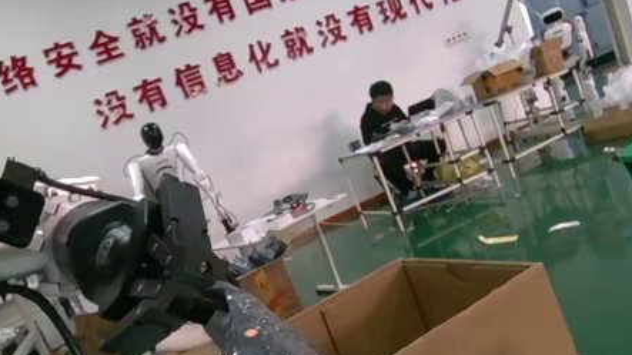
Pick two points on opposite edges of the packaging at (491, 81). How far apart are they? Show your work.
Physical span ≈ 41.0 cm
Edges: (472, 89), (523, 70)
Span in the image = √((523 - 472)² + (89 - 70)²) = 54 px
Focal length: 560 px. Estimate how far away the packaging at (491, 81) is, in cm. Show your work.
Depth = focal length · physical span / span in the image = 560 · 41.0 / 54 = 425.2 cm
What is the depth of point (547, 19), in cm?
488.0
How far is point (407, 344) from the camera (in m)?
0.794
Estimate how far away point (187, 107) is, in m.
4.854
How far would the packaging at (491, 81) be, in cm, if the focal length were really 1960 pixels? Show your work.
Depth = focal length · physical span / span in the image = 1960 · 41.0 / 54 = 1488.1 cm
